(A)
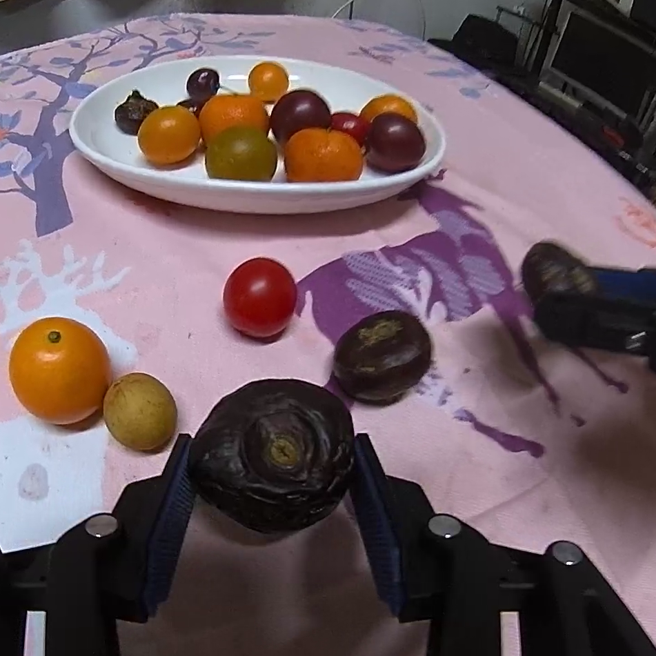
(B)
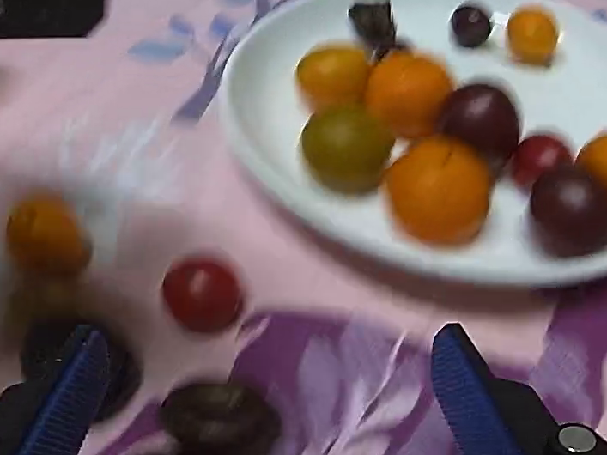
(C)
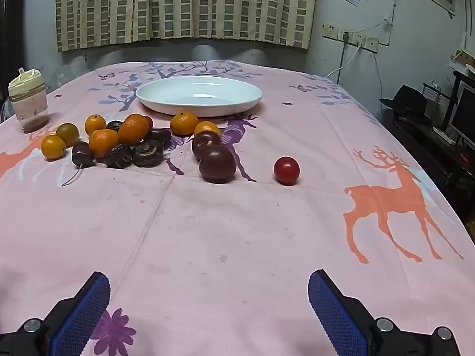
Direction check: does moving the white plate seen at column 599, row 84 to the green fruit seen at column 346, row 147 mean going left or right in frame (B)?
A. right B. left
B.
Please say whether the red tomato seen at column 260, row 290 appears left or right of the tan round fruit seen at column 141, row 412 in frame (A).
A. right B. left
A.
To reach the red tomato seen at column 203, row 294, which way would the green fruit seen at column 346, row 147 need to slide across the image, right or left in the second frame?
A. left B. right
A.
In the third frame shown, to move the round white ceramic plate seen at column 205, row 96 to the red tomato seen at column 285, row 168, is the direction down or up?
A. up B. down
B.
